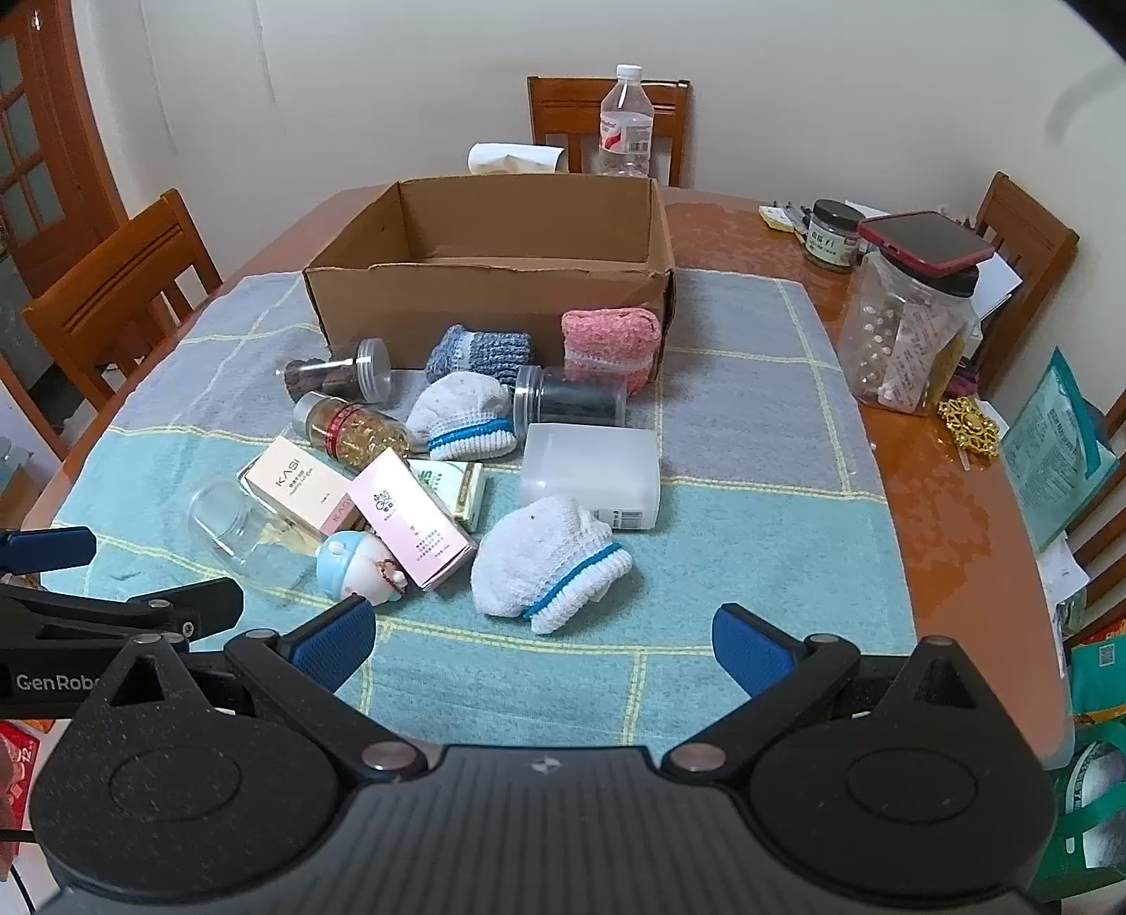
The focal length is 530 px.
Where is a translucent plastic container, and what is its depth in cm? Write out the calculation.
Pixel: (607, 468)
Edges: (521, 471), (659, 481)
Span in pixels = sqrt((659 - 521)^2 + (481 - 471)^2) = 138 px
True span: about 8.2 cm
Depth = focal length * true span / span in pixels = 530 * 8.2 / 138 = 31.5 cm
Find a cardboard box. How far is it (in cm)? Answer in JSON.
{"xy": [483, 252], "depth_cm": 56.8}
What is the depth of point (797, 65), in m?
0.842
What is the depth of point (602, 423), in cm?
35.4
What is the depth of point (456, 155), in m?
1.221
